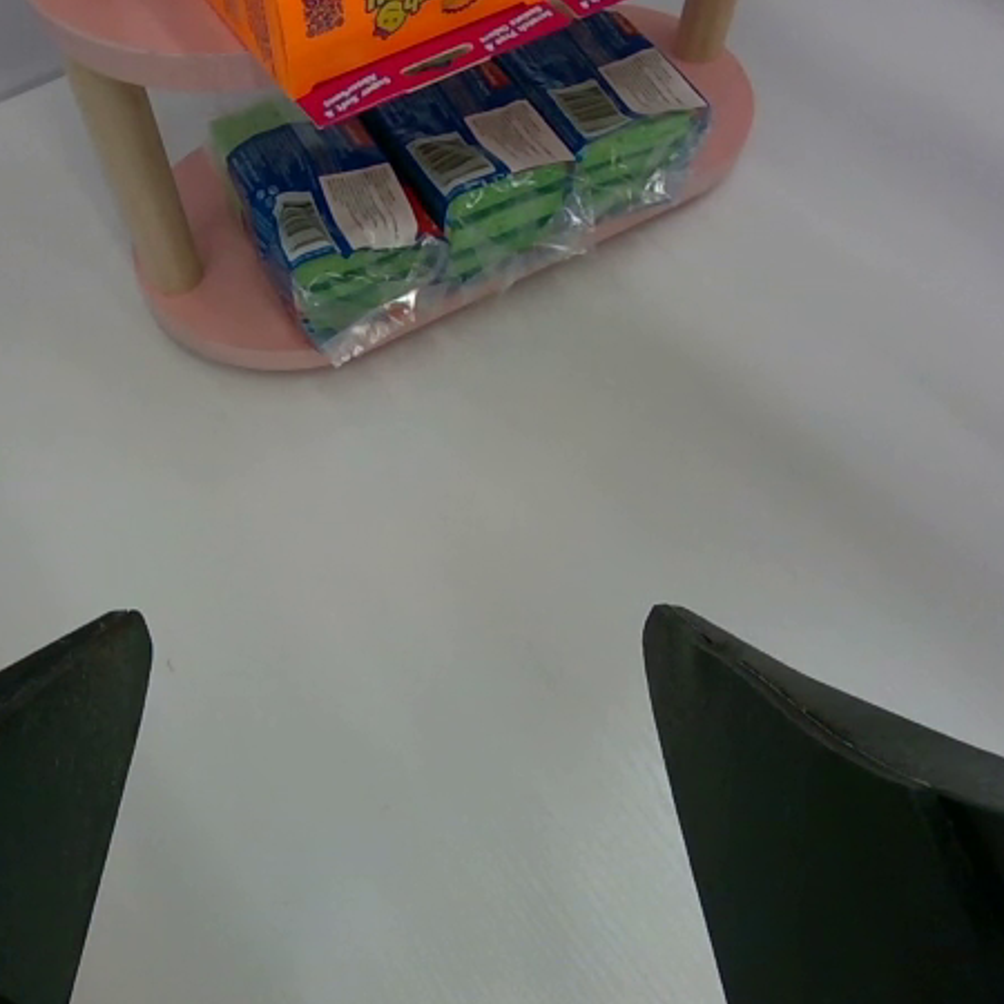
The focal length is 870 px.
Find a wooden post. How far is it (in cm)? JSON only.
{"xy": [117, 110], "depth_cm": 35.5}
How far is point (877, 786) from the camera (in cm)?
7.7
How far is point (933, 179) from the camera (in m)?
0.528
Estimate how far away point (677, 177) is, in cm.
44.8
